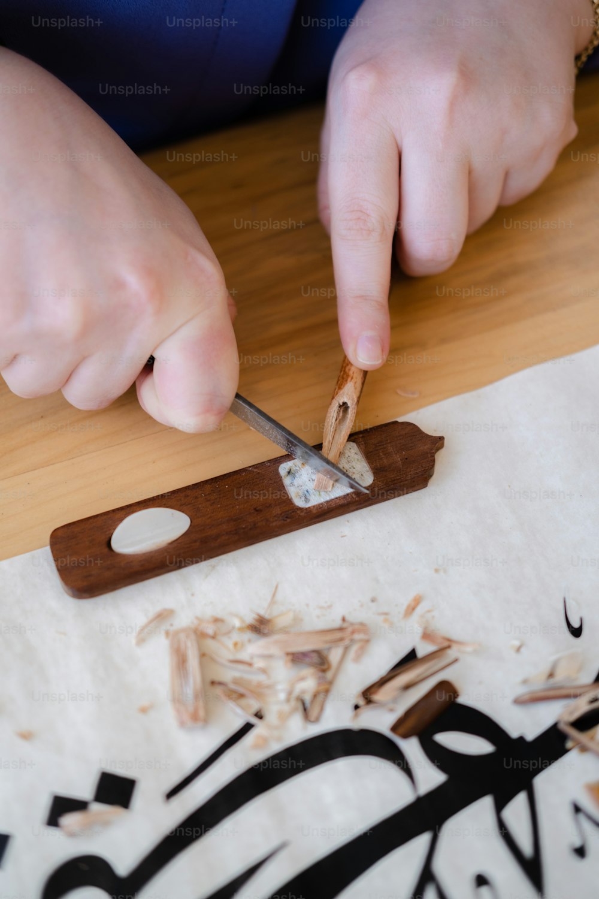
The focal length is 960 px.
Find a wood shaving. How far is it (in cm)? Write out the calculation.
Location: (309, 640)
Endpoints: (248, 649), (369, 631)
Size in the image = √((369 − 248)² + (649 − 631)²) = 122 px
Physical size ≈ 3.9 cm
Depth = focal length × physical size ÷ size in the image = 960 × 3.9 ÷ 122 = 30.7 cm
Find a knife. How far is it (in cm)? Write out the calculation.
Location: (289, 440)
Endpoints: (150, 356), (367, 492)
Size in the image = √((367 − 150)² + (492 − 356)²) = 256 px
Physical size ≈ 8.8 cm
Depth = focal length × physical size ÷ size in the image = 960 × 8.8 ÷ 256 = 33.0 cm
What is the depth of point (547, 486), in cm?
34.2
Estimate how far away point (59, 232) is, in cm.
28.8
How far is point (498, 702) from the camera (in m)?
0.300
